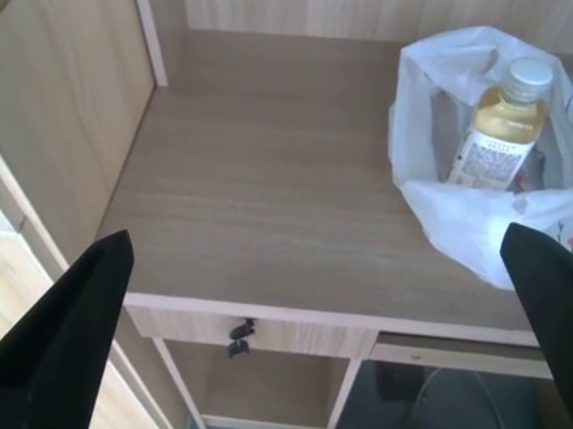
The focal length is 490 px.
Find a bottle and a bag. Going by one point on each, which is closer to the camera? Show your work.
Bottle: pixel (503, 132), depth ≈ 44.9 cm
Bag: pixel (454, 63), depth ≈ 59.4 cm
Compare the depths: 44.9 < 59.4
Closer to the camera: bottle
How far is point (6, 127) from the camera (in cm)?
36.0
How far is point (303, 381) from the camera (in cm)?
109.6
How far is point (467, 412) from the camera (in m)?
1.149
